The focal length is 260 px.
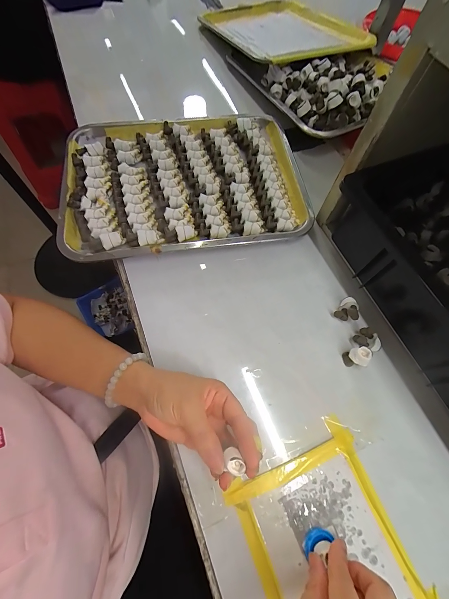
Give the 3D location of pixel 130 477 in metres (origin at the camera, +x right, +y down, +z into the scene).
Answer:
(-0.118, 0.225, 0.324)

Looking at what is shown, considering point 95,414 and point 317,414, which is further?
point 95,414

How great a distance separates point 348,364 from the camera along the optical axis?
0.30 m

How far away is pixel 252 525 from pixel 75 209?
42.4cm

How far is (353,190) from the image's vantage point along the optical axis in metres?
0.32

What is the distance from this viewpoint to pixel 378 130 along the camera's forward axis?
247 mm

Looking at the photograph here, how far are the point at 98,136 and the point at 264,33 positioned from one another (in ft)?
1.70

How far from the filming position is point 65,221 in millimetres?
344

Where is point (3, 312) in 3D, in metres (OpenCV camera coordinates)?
(-0.234, 0.014, 0.272)

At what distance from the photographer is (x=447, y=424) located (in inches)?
11.61

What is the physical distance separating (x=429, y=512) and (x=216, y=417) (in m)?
0.23

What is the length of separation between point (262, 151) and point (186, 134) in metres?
0.13

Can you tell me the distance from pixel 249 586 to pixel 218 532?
4.5cm

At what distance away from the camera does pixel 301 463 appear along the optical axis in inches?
10.32

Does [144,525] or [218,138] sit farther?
[218,138]

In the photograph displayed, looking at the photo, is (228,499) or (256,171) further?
(256,171)

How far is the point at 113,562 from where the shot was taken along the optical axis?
0.924ft

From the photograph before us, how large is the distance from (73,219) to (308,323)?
341 millimetres

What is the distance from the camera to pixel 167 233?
0.34 m

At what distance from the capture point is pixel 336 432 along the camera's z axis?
0.28 meters

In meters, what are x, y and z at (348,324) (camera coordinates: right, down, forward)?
(0.156, 0.032, 0.322)

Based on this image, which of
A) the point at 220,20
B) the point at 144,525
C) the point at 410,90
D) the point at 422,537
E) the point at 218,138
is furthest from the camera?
the point at 220,20

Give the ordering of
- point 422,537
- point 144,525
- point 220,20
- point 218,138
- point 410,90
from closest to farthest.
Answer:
point 410,90 → point 422,537 → point 144,525 → point 218,138 → point 220,20
